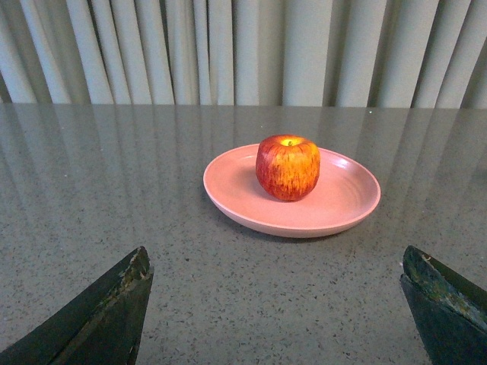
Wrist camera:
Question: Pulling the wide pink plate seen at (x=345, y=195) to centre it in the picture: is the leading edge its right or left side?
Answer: left

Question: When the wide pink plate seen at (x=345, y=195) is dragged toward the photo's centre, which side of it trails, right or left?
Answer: right

